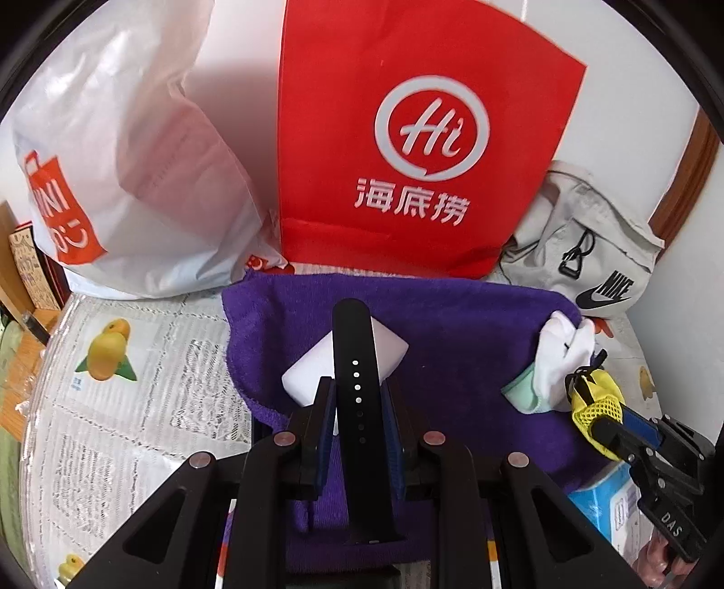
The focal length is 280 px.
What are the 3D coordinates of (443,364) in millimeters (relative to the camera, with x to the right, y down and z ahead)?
(75, 43, 231)

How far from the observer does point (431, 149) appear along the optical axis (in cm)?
17.5

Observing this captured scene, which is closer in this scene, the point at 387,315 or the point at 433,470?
the point at 433,470

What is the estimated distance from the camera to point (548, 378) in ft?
0.672

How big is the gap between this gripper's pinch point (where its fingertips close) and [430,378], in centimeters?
11.1

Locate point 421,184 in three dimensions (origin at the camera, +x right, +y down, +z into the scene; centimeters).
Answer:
(5.1, -10.4, 20.0)

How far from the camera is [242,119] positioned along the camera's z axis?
217mm

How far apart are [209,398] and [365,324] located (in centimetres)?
13.4

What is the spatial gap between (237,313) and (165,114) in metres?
0.151

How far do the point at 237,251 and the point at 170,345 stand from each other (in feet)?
0.336

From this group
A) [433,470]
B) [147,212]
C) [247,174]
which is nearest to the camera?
[433,470]

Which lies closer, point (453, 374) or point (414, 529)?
point (414, 529)

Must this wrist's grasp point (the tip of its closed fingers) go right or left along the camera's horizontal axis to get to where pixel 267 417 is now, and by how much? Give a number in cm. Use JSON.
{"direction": "left", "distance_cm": 5.3}

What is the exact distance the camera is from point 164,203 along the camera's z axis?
0.138 metres

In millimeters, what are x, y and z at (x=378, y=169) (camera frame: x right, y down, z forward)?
(16, -111, 193)

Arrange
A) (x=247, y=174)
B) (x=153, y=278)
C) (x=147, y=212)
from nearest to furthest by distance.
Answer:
(x=147, y=212) < (x=153, y=278) < (x=247, y=174)

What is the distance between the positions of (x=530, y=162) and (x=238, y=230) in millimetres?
259

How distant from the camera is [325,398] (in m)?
0.104

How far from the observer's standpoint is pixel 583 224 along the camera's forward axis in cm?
22.6

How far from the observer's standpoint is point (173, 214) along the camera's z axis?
14.9 centimetres

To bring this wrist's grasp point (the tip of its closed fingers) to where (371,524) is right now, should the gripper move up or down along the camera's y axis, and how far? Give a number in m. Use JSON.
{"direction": "down", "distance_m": 0.053}

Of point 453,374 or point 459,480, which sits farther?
point 453,374

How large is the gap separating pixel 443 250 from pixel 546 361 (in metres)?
0.145

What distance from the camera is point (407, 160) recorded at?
0.184 metres

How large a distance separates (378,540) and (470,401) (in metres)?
0.154

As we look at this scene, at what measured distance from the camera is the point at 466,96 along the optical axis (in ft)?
0.451

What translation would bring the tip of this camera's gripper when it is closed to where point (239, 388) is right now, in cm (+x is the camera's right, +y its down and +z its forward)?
(-7.1, 1.0, 2.4)
